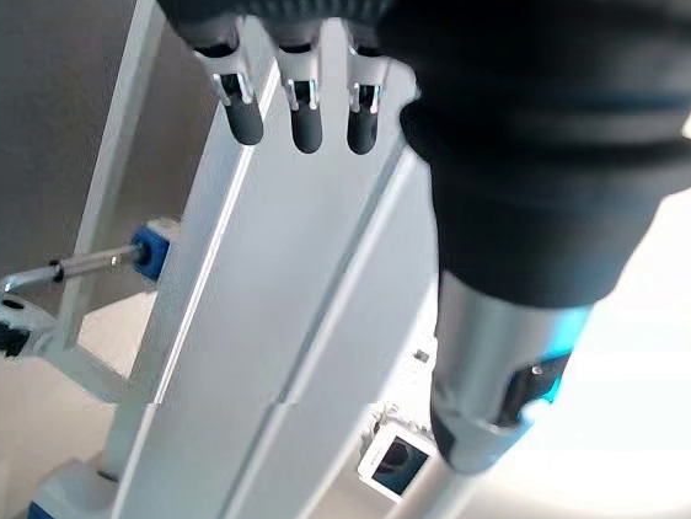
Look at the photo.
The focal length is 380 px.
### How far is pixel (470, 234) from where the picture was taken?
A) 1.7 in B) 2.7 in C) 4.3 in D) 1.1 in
B

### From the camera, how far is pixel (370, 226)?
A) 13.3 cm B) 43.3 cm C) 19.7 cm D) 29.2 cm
D

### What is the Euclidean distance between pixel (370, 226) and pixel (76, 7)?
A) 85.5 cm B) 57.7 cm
B

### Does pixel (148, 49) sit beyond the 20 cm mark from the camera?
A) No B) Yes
B

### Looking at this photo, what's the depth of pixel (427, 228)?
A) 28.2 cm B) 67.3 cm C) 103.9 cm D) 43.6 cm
A

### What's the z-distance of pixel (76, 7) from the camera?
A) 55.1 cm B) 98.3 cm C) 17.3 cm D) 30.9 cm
A

